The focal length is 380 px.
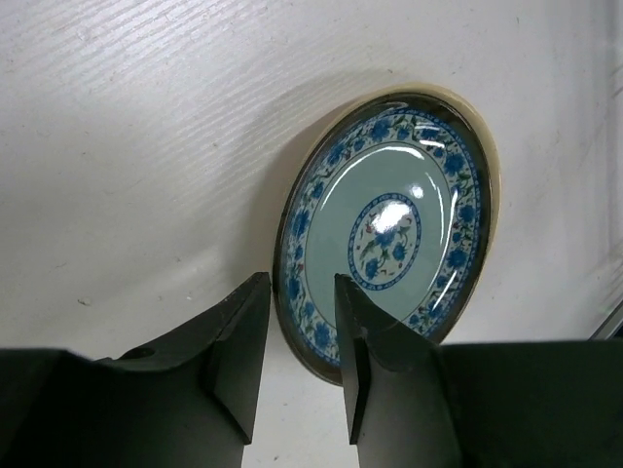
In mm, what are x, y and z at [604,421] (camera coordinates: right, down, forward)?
(23, 14, 30)

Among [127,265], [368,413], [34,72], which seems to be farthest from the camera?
[127,265]

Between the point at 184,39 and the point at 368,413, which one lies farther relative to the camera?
the point at 184,39

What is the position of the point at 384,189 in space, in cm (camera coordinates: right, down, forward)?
(3.6, -2.6, 19.6)

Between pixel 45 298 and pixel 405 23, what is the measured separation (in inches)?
7.81

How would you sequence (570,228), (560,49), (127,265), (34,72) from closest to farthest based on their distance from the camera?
(34,72) < (127,265) < (560,49) < (570,228)

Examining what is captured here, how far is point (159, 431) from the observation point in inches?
2.23

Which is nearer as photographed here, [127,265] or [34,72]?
[34,72]

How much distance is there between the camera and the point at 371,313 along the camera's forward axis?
100 mm

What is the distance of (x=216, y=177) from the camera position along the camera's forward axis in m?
0.161

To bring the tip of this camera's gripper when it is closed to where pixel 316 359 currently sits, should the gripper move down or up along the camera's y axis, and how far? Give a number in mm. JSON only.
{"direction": "down", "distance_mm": 42}

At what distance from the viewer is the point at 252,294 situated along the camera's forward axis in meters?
0.119

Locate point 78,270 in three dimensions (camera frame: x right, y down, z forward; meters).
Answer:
(-0.090, 0.012, 0.145)

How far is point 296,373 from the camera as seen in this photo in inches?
8.45

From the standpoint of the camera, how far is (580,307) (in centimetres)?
37.7

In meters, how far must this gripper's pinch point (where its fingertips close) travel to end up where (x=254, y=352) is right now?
0.036

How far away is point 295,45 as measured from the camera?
0.161m

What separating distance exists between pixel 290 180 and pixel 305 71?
48mm

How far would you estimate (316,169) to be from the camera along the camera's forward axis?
0.171 metres

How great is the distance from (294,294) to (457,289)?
0.373 feet

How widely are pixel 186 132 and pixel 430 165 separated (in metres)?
0.126

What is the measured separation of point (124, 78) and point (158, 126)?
0.063 ft

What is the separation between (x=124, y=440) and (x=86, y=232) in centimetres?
11.6

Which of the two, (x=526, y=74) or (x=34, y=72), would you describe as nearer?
(x=34, y=72)

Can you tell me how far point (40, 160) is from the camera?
0.129 meters

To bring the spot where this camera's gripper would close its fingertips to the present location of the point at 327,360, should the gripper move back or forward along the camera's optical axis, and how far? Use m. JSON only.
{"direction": "forward", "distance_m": 0.040}

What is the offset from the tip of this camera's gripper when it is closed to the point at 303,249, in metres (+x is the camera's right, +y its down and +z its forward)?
(0.001, -0.012, 0.030)
